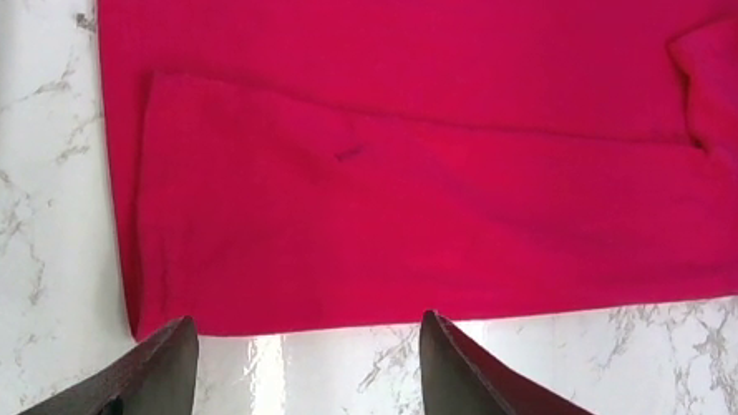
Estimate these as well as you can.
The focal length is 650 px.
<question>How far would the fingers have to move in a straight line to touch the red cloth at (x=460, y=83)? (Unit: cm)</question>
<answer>The fingertips are 30.0 centimeters from the red cloth at (x=460, y=83).</answer>
